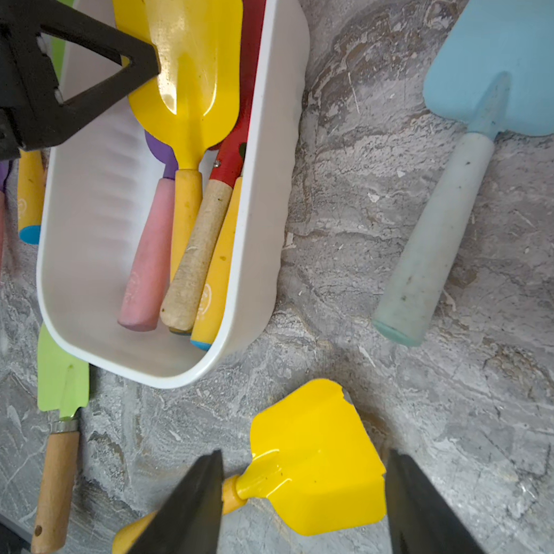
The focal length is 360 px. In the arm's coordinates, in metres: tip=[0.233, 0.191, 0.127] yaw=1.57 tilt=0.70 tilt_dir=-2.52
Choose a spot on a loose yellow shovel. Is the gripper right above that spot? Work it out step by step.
Loose yellow shovel: pixel (315, 481)
Going straight down, the gripper lands at: (401, 384)
Error right in the picture ≈ -0.050 m
Error up in the picture ≈ -0.057 m
Picture right, in the arm's axes = (cos(yaw), sin(yaw)) = (cos(1.57), sin(1.57)) = (0.001, 1.000)
Picture up, in the arm's axes = (-sin(yaw), cos(yaw)) = (-1.000, 0.001)
Move = error right × picture right + error up × picture up = -0.050 × (0.001, 1.000) + (-0.057) × (-1.000, 0.001) = (0.057, -0.050) m
New position = tip + move = (0.233, 0.191) + (0.057, -0.050) = (0.290, 0.141) m
Distance to move = √(0.057² + (-0.050)²) = 0.076 m
Lined up (within 0.02 m)? 0.076 ≥ 0.02, so no
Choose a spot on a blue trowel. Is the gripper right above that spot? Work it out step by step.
Blue trowel: pixel (520, 47)
Going straight down, the gripper lands at: (401, 384)
Error right in the picture ≈ 0.064 m
Error up in the picture ≈ 0.162 m
Picture right, in the arm's axes = (cos(yaw), sin(yaw)) = (cos(1.57), sin(1.57)) = (0.001, 1.000)
Picture up, in the arm's axes = (-sin(yaw), cos(yaw)) = (-1.000, 0.001)
Move = error right × picture right + error up × picture up = 0.064 × (0.001, 1.000) + 0.162 × (-1.000, 0.001) = (-0.162, 0.064) m
New position = tip + move = (0.233, 0.191) + (-0.162, 0.064) = (0.071, 0.255) m
Distance to move = √((-0.162)² + 0.064²) = 0.174 m
Lined up (within 0.02 m)? 0.174 ≥ 0.02, so no
